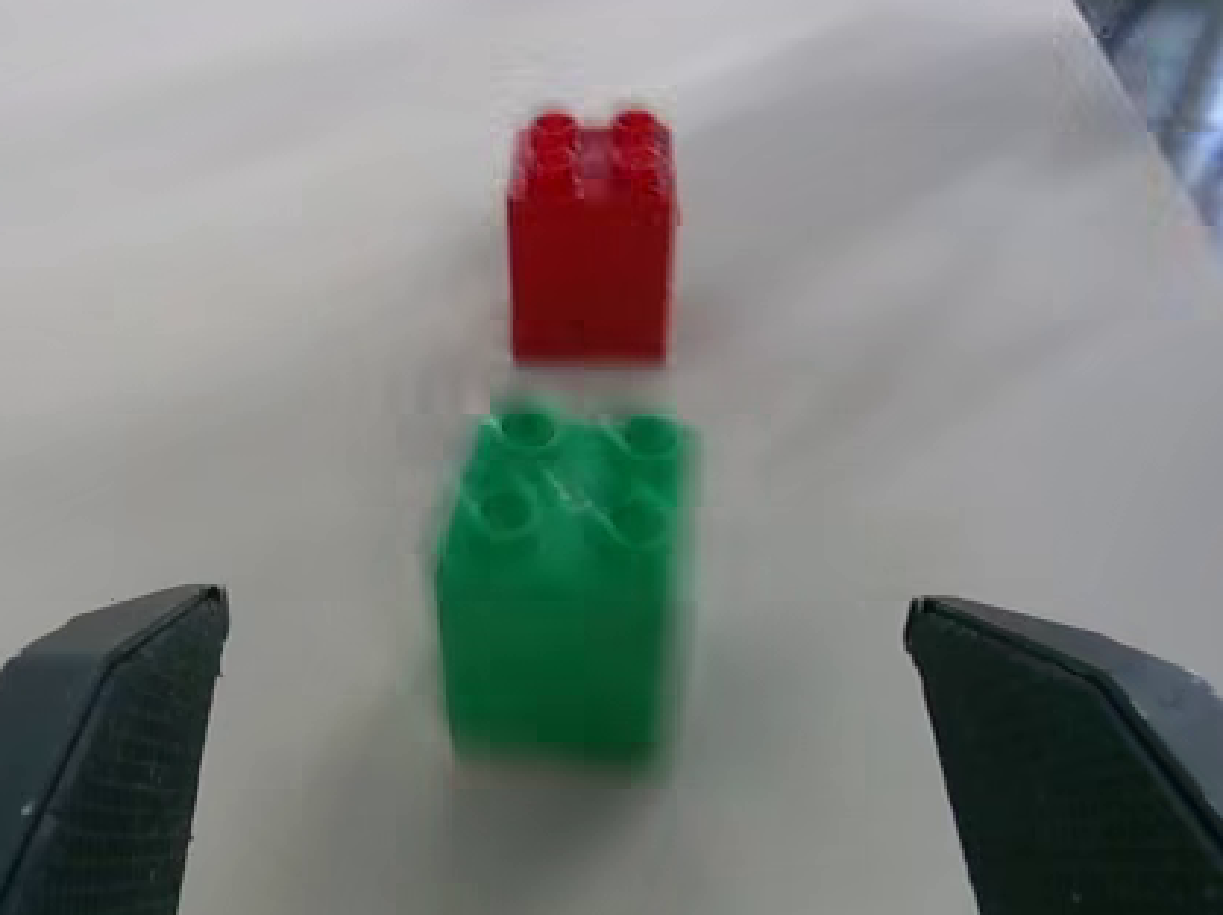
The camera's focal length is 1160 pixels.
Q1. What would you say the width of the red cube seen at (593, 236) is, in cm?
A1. ~3.3 cm

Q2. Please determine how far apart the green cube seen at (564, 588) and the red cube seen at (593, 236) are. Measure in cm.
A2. ~10.6 cm

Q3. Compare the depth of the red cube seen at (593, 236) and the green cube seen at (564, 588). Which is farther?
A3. the red cube

